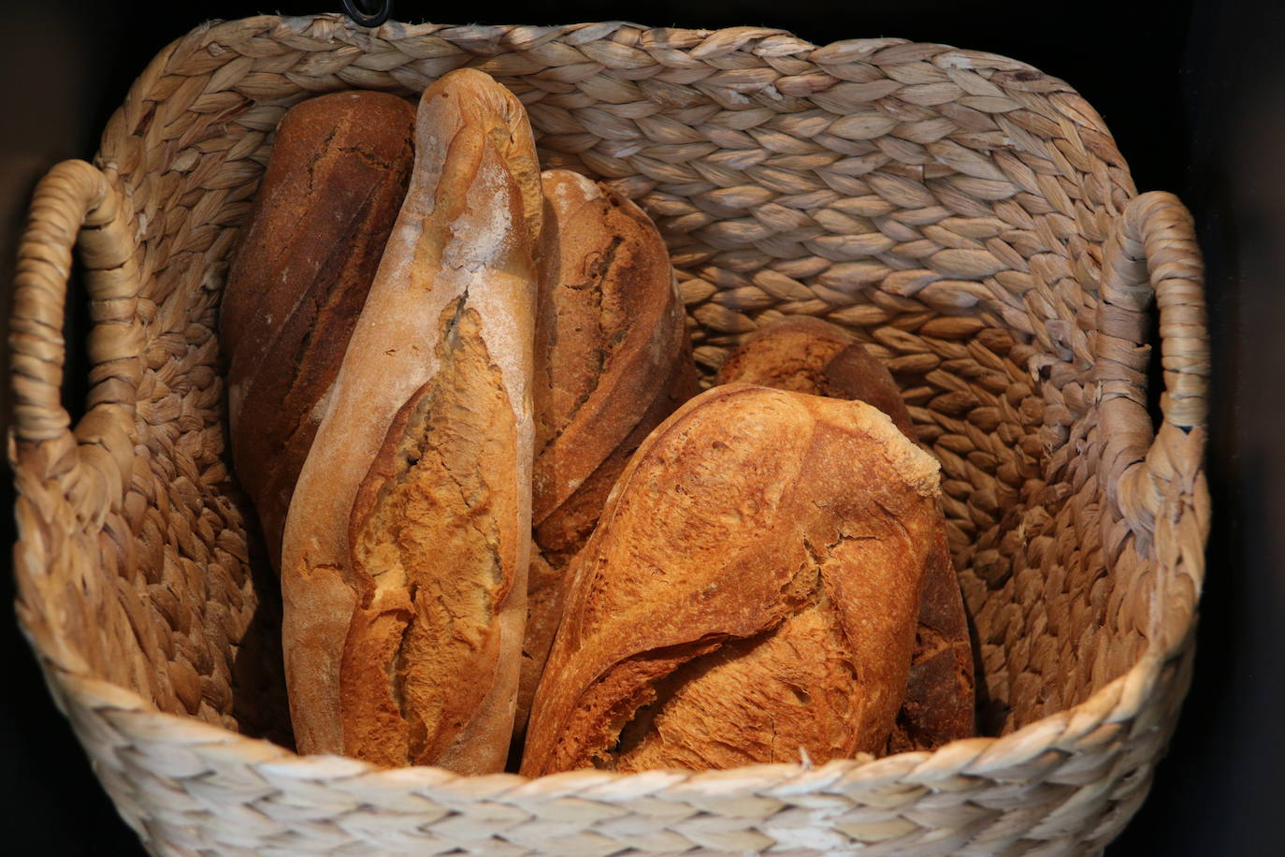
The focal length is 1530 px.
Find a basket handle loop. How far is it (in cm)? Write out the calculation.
Location: (109, 336)
Edges: (71, 161), (86, 515)
Size in the image = sqrt((86 - 71)**2 + (515 - 161)**2) = 354 px
Actual size ~ 13.2 cm
Depth = focal length * actual size / size in the image = 1530 * 13.2 / 354 = 57.1 cm
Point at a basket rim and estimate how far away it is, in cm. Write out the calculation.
Location: (861, 768)
Edges: (96, 157), (1185, 633)
Size in the image = sqrt((1185 - 96)**2 + (633 - 157)**2) = 1188 px
Actual size ~ 39.0 cm
Depth = focal length * actual size / size in the image = 1530 * 39.0 / 1188 = 50.2 cm
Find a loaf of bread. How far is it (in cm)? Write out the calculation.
Location: (425, 465)
Edges: (384, 763), (482, 75)
Size in the image = sqrt((482 - 384)**2 + (763 - 75)**2) = 695 px
Actual size ~ 28.2 cm
Depth = focal length * actual size / size in the image = 1530 * 28.2 / 695 = 62.1 cm
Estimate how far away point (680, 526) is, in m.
0.602
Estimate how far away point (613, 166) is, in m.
0.720
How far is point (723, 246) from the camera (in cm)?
73.9
